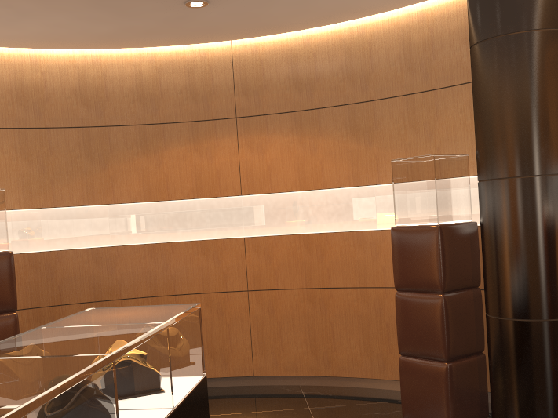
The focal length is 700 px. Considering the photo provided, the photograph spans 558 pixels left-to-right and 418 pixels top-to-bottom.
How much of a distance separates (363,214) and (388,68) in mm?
1296

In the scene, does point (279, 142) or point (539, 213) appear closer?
point (539, 213)

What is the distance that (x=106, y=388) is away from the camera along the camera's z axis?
2182 millimetres

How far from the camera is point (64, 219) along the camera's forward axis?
6.48 m

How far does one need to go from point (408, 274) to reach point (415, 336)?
46 cm

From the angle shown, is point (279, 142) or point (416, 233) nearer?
point (416, 233)

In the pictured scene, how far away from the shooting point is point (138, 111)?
6.68 metres

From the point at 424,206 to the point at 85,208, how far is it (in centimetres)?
324

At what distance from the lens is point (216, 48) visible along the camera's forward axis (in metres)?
6.70

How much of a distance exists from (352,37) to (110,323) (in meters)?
4.15

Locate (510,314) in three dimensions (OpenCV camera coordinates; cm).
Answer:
(137, 63, 418)

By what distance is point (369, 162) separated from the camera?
20.6 ft

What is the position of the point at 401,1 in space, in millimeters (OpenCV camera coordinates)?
(991, -1687, 5759)

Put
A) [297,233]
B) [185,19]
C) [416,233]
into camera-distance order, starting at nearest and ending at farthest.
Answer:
1. [416,233]
2. [185,19]
3. [297,233]

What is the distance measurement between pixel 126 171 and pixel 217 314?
5.36 feet

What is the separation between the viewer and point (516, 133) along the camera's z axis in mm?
4122

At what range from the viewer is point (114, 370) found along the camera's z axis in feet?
7.42

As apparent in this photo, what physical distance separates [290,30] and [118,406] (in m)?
4.75

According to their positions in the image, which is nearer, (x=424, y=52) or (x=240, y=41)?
(x=424, y=52)

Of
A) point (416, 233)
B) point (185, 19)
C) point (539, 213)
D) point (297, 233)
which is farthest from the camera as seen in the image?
point (297, 233)

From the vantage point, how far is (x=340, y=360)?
21.1 feet

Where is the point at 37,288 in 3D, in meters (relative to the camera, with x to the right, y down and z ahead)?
(-2.24, 0.74, 6.35)

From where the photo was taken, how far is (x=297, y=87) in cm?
654
